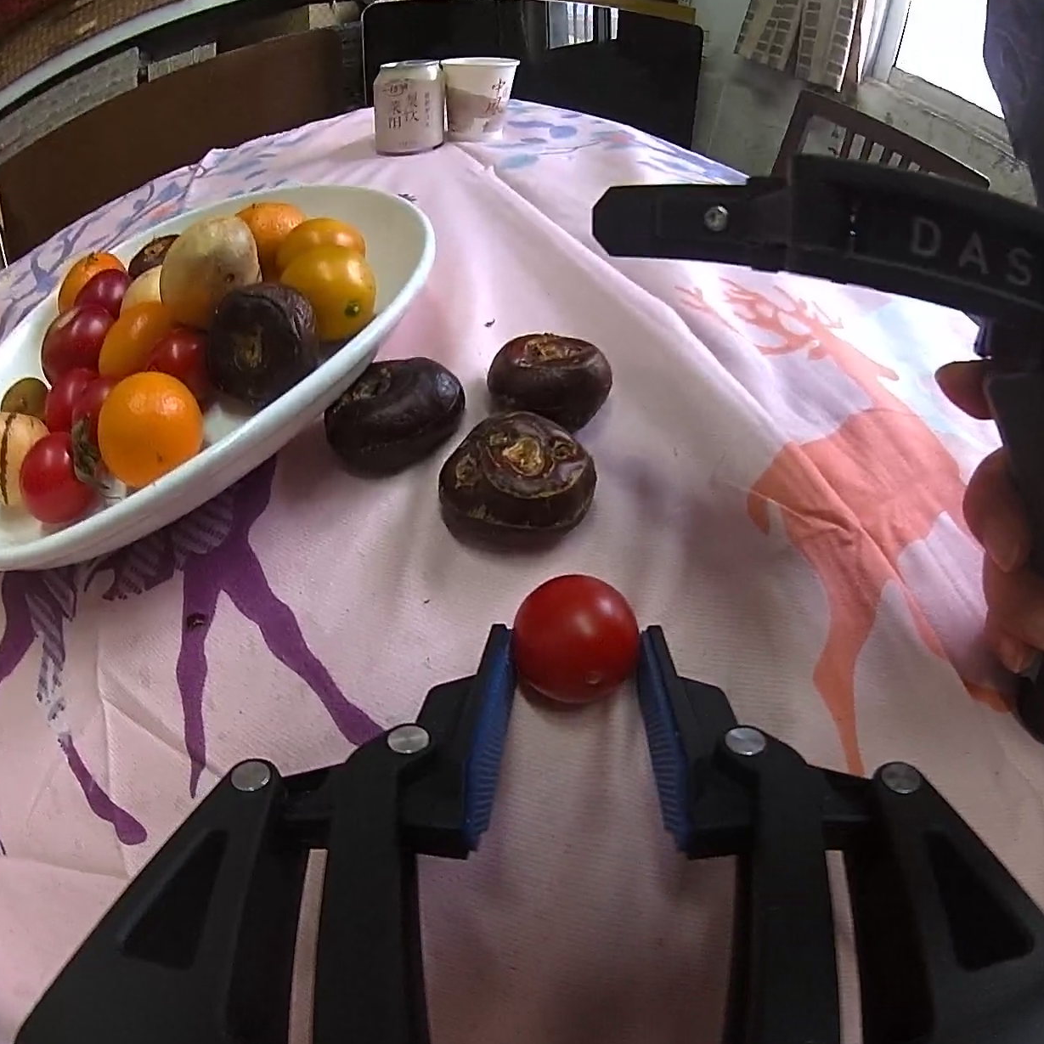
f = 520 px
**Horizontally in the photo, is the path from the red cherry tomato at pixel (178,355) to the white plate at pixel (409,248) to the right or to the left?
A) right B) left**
A

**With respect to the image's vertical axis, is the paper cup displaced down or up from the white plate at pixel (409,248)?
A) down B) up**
B

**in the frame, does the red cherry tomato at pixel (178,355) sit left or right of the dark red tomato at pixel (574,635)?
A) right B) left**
B

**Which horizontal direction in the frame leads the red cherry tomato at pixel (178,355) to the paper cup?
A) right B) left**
A

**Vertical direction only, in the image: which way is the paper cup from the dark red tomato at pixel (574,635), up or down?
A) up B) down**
A

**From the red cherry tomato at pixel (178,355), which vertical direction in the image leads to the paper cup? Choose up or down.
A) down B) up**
B

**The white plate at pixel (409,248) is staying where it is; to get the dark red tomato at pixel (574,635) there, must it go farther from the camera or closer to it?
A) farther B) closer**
A

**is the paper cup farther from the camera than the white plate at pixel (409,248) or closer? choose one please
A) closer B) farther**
B

